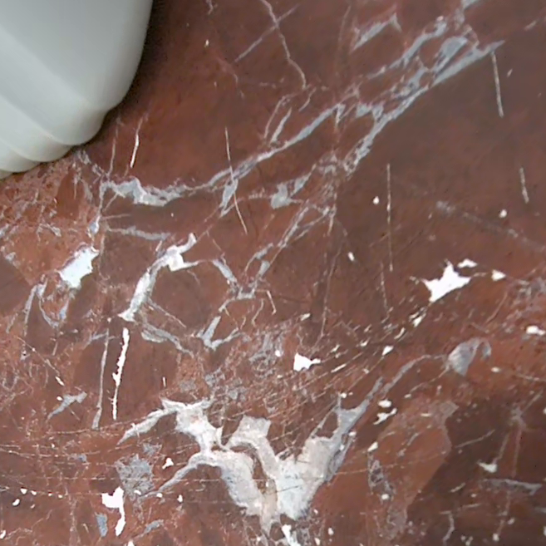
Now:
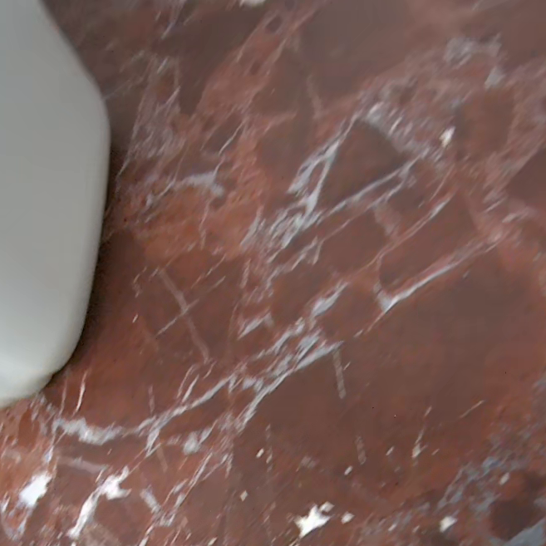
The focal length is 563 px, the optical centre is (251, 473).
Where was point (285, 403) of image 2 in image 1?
[415, 132]
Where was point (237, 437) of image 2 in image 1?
[344, 183]
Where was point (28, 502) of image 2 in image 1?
[71, 283]
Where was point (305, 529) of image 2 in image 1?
[436, 294]
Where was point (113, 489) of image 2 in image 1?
[177, 261]
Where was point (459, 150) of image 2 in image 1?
out of view
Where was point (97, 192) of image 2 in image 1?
out of view
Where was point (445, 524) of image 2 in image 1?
out of view
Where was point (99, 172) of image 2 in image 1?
out of view
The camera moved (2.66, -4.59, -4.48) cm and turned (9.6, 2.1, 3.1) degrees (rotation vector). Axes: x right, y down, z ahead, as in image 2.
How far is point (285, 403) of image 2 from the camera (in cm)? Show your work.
Match in image 1: (415, 132)
Lens distortion: small, but non-square pixels can throw off triangulation
Estimated depth ≈ 24.4 cm
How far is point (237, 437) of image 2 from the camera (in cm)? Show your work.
Match in image 1: (344, 183)
Lens distortion: small, but non-square pixels can throw off triangulation
Estimated depth ≈ 25.0 cm
